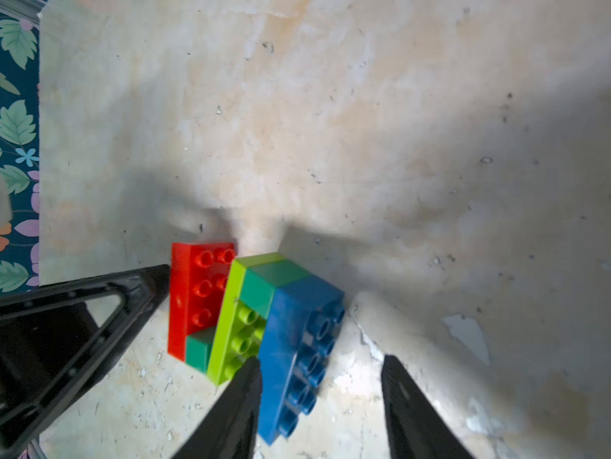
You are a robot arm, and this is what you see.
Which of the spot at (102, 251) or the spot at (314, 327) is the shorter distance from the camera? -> The spot at (314, 327) is in front.
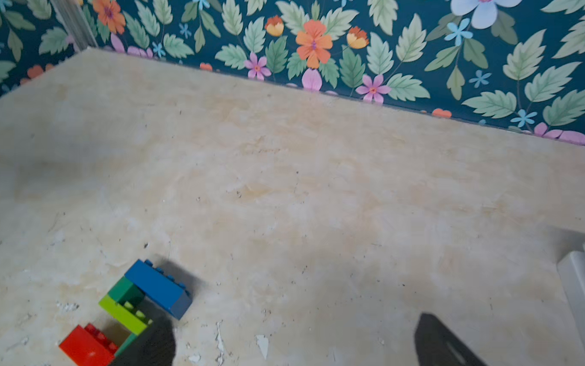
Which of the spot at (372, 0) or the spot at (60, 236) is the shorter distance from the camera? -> The spot at (60, 236) is in front.
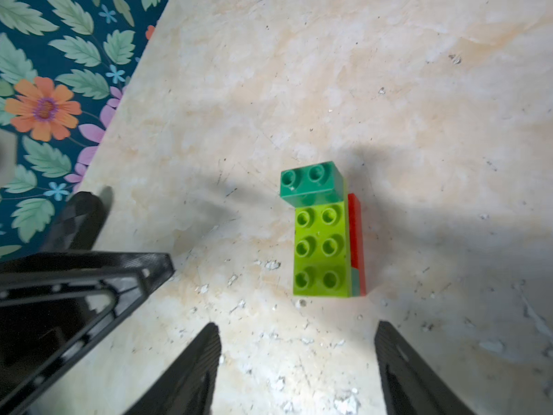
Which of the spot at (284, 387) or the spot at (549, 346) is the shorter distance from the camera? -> The spot at (549, 346) is in front.
